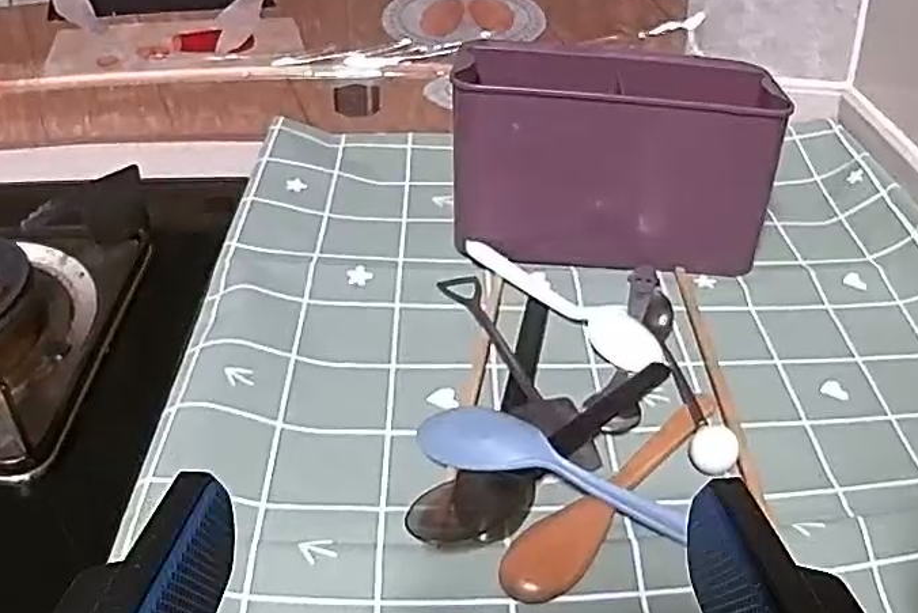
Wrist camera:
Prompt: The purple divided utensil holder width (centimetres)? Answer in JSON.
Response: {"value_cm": 18.1}

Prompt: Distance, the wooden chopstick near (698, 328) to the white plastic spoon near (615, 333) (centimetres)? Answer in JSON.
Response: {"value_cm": 5.1}

